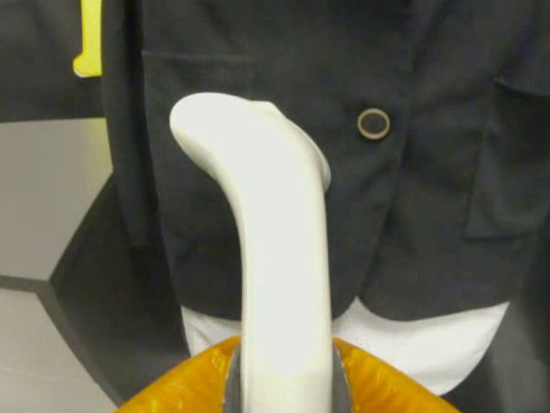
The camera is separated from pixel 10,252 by two hundred twenty-five millimetres.
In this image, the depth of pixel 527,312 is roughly five hundred thirty-seven millimetres.
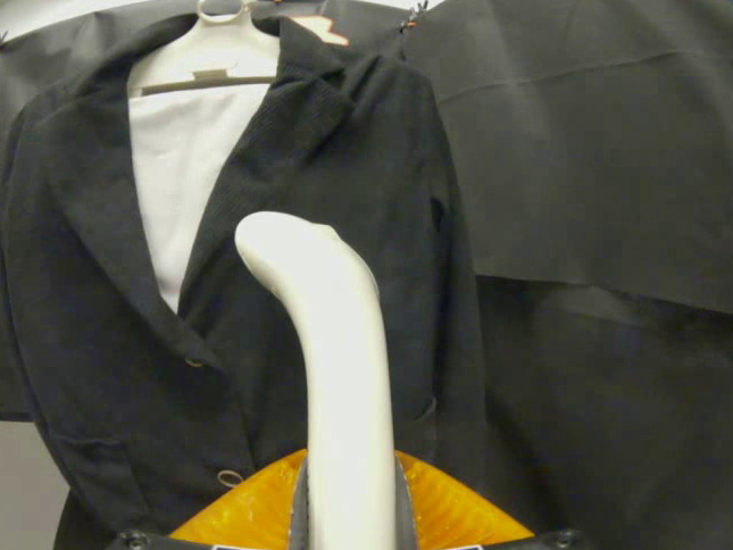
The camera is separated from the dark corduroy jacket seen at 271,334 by two hundred eighteen millimetres.
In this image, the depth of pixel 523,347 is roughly five hundred three millimetres.
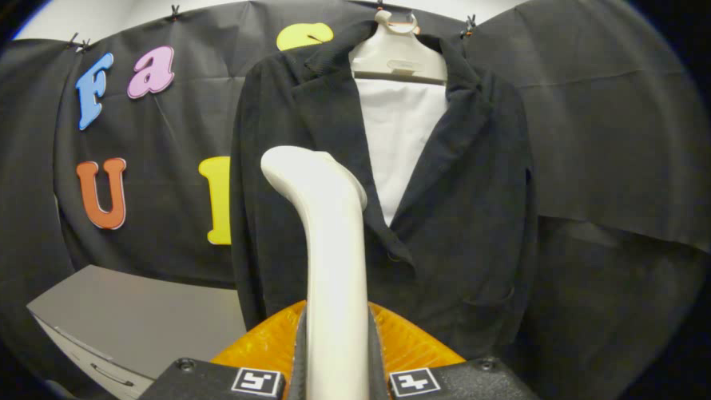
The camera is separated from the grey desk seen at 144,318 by two hundred ninety millimetres.
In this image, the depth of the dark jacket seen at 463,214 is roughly two hundred eighty millimetres.
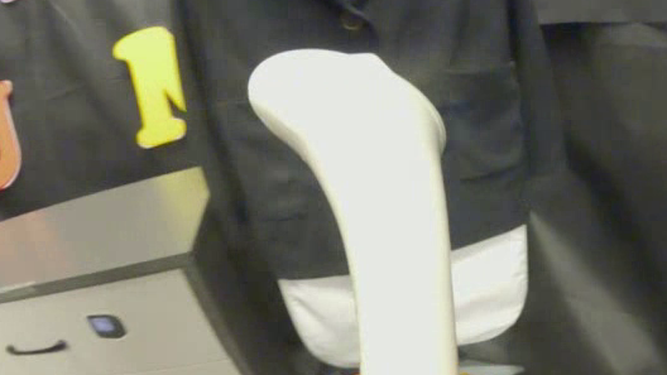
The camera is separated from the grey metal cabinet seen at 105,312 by three hundred forty millimetres.
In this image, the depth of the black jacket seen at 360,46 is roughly three hundred ninety-one millimetres.
